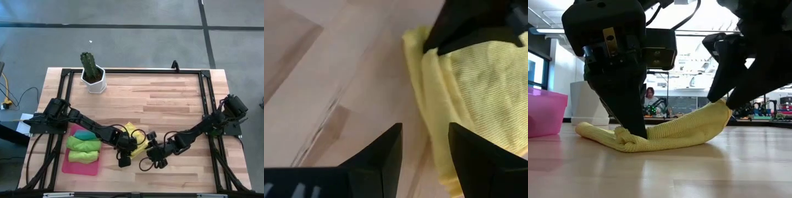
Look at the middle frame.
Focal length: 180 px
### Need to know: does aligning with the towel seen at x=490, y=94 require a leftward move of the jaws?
no

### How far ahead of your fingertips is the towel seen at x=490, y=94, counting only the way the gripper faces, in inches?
Around 3.0 inches to go.

